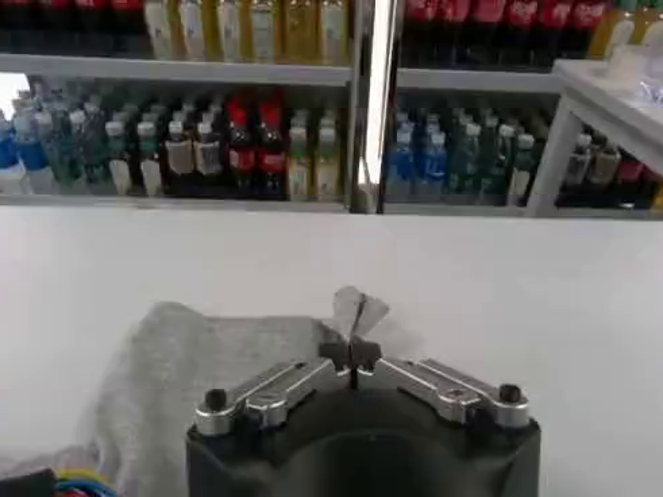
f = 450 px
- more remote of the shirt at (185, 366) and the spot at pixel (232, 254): The spot at pixel (232, 254)
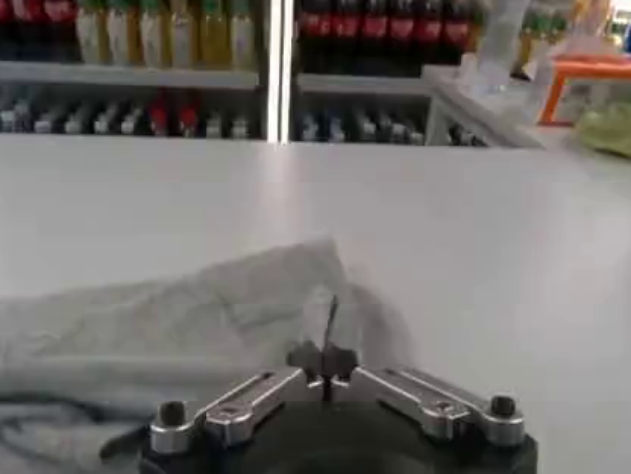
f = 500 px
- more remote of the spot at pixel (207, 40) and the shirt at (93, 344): The spot at pixel (207, 40)
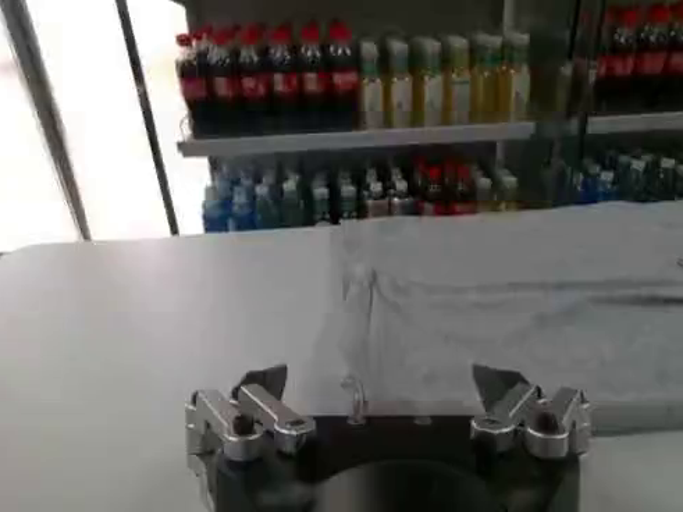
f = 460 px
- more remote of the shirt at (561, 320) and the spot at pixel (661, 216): The spot at pixel (661, 216)
